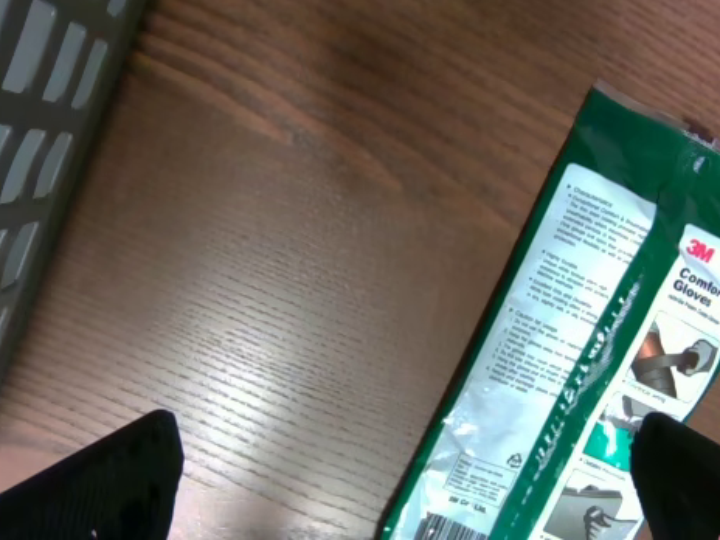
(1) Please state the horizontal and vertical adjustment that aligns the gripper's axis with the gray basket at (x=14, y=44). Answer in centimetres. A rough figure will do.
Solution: The gripper should go 10 centimetres left and 7 centimetres up.
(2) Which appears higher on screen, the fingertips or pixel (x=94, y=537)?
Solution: In the picture, the fingertips appear higher than pixel (x=94, y=537).
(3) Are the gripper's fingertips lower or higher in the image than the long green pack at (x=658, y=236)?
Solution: The gripper's fingertips are lower in the image.
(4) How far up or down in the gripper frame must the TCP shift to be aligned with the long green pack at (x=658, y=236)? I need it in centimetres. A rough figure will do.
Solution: You'd move 3 centimetres down.
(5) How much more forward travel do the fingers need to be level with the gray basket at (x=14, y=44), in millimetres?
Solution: About 76 millimetres.
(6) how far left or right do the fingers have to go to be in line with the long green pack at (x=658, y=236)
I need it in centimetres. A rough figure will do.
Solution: I'd say 13 centimetres right.
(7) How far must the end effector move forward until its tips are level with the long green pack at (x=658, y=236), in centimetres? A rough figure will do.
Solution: Close to 16 centimetres.
